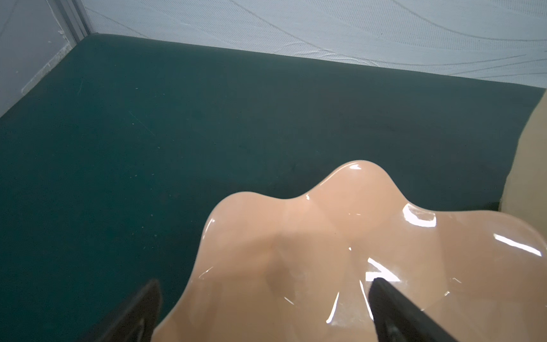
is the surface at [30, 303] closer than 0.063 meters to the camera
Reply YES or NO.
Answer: NO
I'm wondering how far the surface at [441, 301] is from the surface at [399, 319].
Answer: 0.119 meters
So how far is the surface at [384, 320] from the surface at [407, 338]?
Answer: 0.014 meters
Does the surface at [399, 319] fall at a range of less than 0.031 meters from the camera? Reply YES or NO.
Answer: NO
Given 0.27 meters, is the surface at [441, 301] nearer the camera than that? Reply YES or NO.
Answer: YES
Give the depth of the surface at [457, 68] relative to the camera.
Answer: 0.408 meters
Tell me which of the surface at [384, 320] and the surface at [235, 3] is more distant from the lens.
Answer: The surface at [235, 3]
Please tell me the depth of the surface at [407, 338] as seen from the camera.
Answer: 0.075 meters
